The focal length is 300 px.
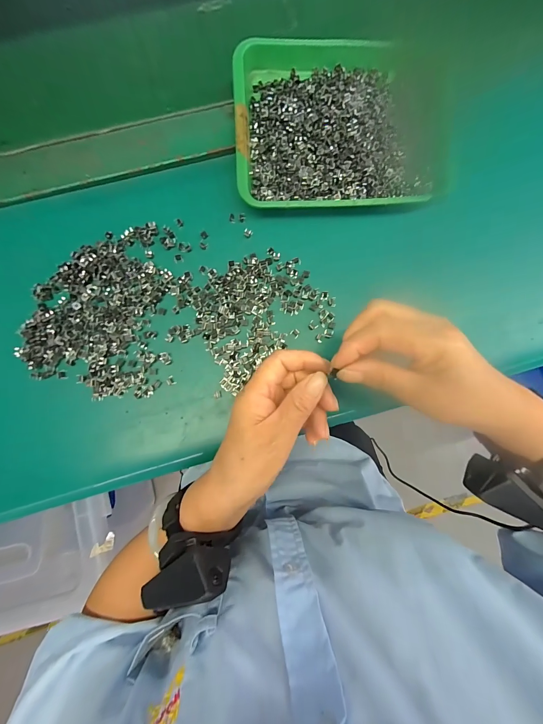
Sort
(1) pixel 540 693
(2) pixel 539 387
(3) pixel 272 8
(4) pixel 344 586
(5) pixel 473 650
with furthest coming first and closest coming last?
(2) pixel 539 387 → (3) pixel 272 8 → (4) pixel 344 586 → (5) pixel 473 650 → (1) pixel 540 693

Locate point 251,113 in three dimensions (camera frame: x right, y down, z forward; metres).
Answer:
(-0.021, -0.257, 0.305)

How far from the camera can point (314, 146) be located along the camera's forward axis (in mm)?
294

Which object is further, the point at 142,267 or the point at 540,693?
the point at 142,267

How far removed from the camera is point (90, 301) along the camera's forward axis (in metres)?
0.288

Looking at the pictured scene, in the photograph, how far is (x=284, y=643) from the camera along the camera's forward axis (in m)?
0.183

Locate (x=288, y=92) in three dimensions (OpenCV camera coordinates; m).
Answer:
(0.018, -0.277, 0.303)

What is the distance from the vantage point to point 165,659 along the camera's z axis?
0.229 metres

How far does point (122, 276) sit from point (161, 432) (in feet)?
0.519

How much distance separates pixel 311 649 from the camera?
0.582 ft

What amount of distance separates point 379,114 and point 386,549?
0.404 metres

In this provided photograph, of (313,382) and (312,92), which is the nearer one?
(313,382)

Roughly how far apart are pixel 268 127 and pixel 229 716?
17.68 inches

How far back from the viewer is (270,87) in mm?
306

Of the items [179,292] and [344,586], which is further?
[179,292]

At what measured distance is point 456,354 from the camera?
0.595 ft

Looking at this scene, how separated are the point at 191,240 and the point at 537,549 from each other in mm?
409

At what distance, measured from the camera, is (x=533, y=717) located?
0.455 ft

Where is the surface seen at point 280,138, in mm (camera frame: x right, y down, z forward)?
(9, -226, 298)

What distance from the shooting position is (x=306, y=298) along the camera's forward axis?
11.61 inches

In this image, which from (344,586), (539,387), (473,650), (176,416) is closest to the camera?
(473,650)

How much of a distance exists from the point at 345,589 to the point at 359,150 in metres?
0.377

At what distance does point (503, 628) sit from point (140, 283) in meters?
0.373
